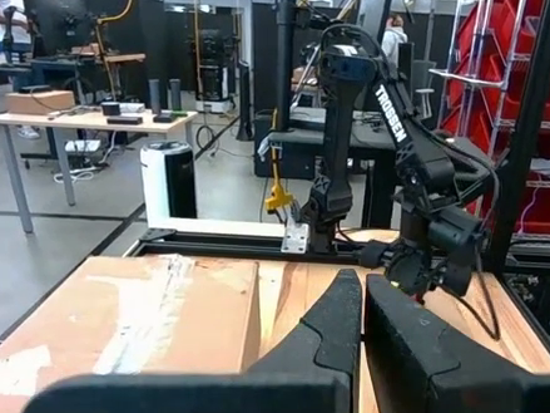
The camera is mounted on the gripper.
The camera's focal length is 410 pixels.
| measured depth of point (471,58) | 2328 mm |
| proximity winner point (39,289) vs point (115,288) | point (115,288) |
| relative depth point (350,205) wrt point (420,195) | 226 mm |
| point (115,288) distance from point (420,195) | 424 mm |
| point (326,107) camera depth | 719 mm |
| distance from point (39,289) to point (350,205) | 2064 mm |
